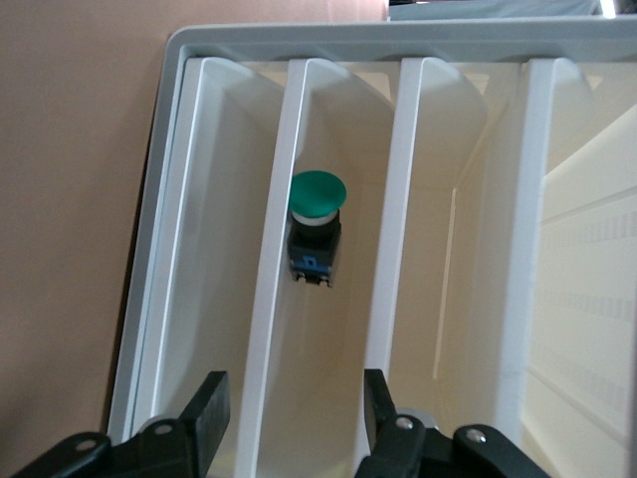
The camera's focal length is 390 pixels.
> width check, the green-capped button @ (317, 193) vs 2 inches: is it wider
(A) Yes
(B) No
(B)
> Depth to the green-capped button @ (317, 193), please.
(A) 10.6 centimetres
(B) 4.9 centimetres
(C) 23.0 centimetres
(C)
